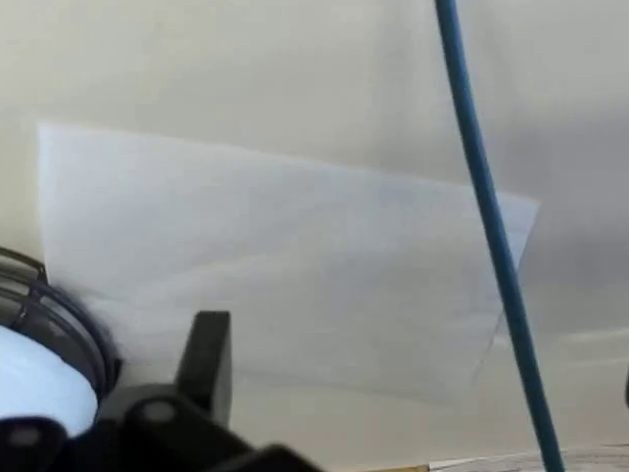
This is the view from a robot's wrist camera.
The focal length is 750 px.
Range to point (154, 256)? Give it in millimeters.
From the lens, point (154, 256) is about 457 mm away.
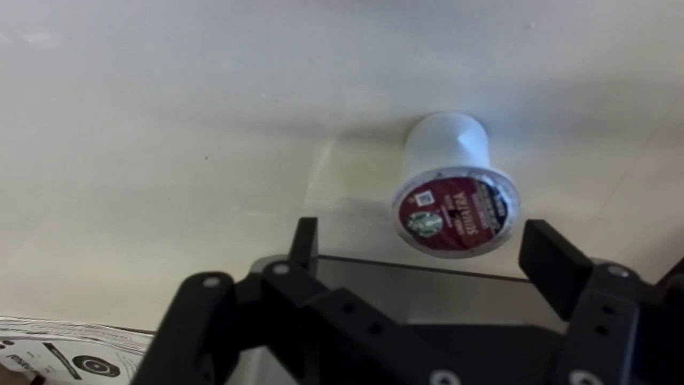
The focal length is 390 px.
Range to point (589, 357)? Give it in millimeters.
From the lens, point (589, 357) is about 74 mm away.
